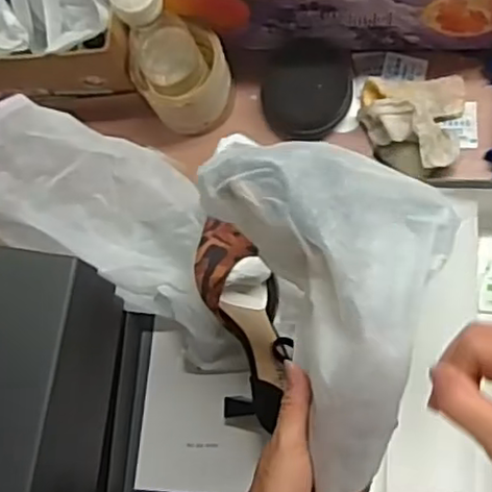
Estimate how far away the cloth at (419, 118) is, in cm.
69.4
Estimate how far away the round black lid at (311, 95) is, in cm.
69.6
